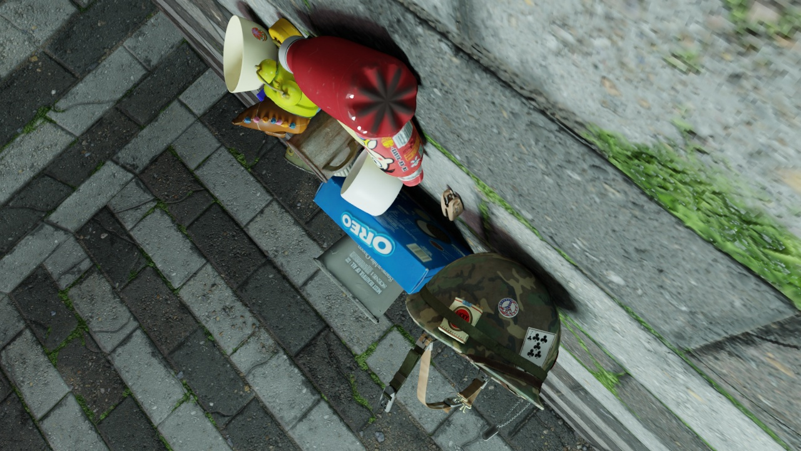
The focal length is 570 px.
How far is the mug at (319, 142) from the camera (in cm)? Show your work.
Edges: (310, 119), (352, 165)
Actual size parallel to the image plane ≈ 9.6 cm
Apparent size = √((352 - 310)² + (165 - 119)²) = 62 px
Distance = focal length × actual size / apparent size = 570 × 9.6 / 62 = 88.3 cm
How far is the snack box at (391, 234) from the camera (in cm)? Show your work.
Edges: (332, 176), (434, 275)
Actual size parallel to the image plane ≈ 24.3 cm
Apparent size = √((434 - 332)² + (275 - 176)²) = 142 px
Distance = focal length × actual size / apparent size = 570 × 24.3 / 142 = 97.5 cm
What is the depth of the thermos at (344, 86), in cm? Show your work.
Edges: (292, 42), (410, 119)
Actual size parallel to the image plane ≈ 14.3 cm
Apparent size = √((410 - 292)² + (119 - 42)²) = 141 px
Distance = focal length × actual size / apparent size = 570 × 14.3 / 141 = 57.8 cm
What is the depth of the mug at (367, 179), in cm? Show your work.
Edges: (349, 169), (395, 198)
Actual size parallel to the image plane ≈ 8.3 cm
Apparent size = √((395 - 349)² + (198 - 169)²) = 54 px
Distance = focal length × actual size / apparent size = 570 × 8.3 / 54 = 87.6 cm
